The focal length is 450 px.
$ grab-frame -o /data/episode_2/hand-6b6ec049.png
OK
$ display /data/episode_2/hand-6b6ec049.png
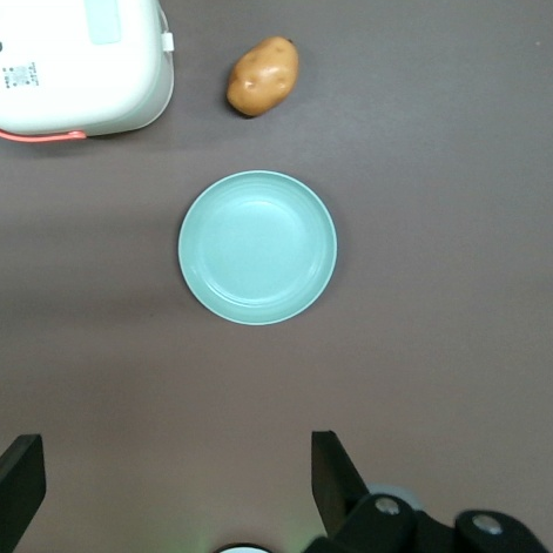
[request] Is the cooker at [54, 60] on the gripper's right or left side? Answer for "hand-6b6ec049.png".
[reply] left
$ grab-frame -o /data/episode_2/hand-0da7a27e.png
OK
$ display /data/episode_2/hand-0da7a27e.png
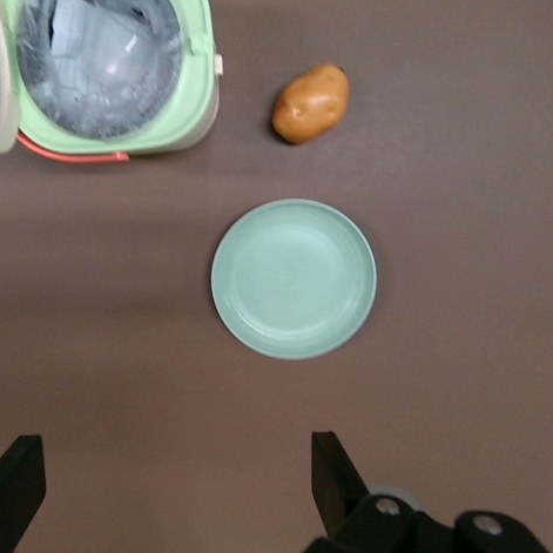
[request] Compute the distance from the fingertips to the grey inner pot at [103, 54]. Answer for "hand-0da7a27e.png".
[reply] around 0.315 m
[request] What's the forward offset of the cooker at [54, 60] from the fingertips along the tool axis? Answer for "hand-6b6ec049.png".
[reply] around 0.256 m
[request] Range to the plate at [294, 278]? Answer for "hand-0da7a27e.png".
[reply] around 0.566 m
